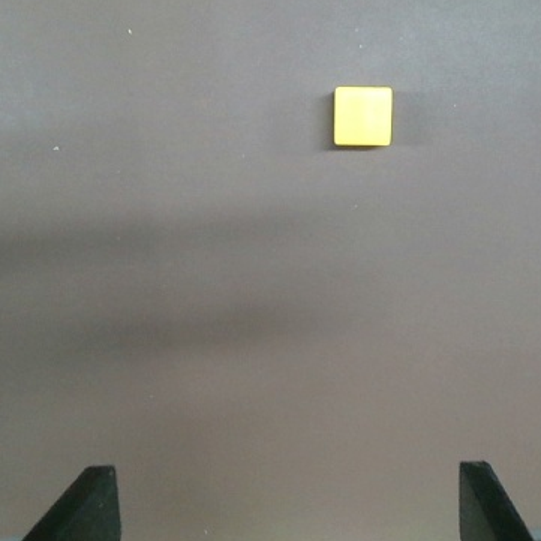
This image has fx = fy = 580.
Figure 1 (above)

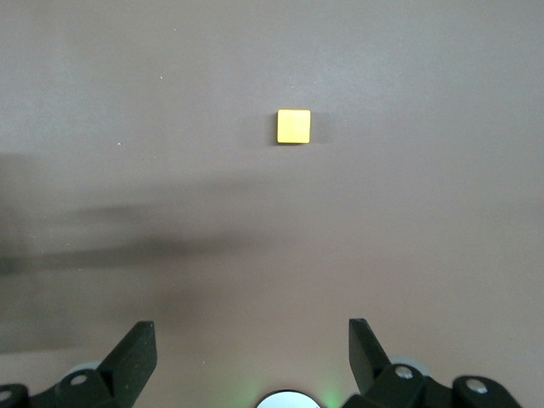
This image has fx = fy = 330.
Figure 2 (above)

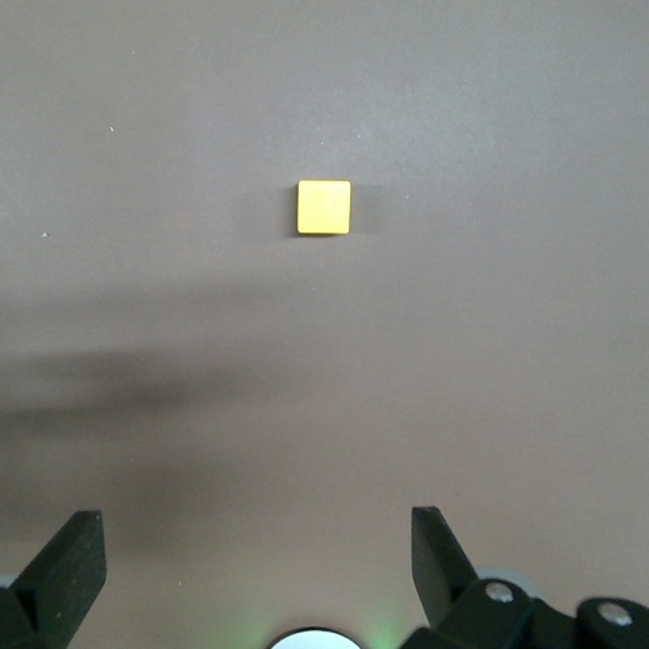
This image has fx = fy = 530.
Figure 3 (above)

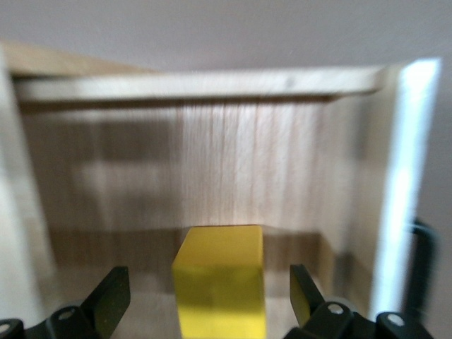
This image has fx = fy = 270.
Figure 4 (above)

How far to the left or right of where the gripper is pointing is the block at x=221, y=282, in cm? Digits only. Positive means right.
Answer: +0.7
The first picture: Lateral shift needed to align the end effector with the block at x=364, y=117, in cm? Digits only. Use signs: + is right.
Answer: +4.8
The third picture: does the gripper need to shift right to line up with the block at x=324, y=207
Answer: yes
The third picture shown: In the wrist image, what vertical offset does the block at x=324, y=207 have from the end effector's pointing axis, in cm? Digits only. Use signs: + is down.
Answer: -13.5
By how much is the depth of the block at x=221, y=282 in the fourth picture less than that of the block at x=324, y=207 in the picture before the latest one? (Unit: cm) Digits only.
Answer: 35.9
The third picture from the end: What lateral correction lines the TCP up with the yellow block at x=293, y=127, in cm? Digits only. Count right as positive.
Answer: +4.5
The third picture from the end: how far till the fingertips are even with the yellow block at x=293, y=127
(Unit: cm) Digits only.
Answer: 36.9
